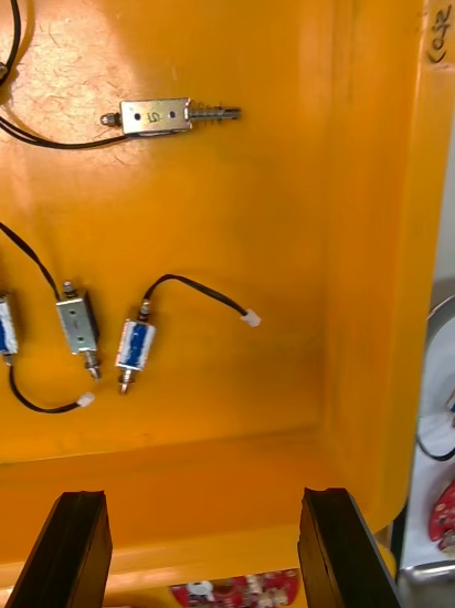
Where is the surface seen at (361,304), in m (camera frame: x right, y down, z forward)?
(0.063, 0.000, 0.206)

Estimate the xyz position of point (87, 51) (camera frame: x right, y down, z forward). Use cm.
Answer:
(-6.1, -11.1, 18.6)

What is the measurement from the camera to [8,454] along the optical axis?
25.4 cm

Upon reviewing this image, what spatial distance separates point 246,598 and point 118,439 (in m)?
0.157

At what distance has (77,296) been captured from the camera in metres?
0.213

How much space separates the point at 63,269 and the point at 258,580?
0.244 meters

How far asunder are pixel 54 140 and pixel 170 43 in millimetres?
68

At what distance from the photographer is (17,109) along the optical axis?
18.9 cm

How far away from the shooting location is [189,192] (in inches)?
8.40

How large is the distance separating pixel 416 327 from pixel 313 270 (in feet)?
0.228

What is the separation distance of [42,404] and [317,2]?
247mm

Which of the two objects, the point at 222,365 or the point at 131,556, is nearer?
the point at 131,556

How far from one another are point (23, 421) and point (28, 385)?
0.082ft

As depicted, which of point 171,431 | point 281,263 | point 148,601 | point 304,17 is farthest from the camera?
point 148,601

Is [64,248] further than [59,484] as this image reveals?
No

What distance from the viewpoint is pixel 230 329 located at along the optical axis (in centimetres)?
24.4

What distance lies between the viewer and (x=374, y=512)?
0.218 m

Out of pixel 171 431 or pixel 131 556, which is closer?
pixel 131 556

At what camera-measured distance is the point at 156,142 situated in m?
0.203

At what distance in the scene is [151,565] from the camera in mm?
211

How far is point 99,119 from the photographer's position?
0.642 ft

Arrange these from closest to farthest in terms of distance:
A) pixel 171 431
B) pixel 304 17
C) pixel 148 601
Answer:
pixel 304 17, pixel 171 431, pixel 148 601

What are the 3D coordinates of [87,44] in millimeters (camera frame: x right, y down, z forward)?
(-61, -114, 185)
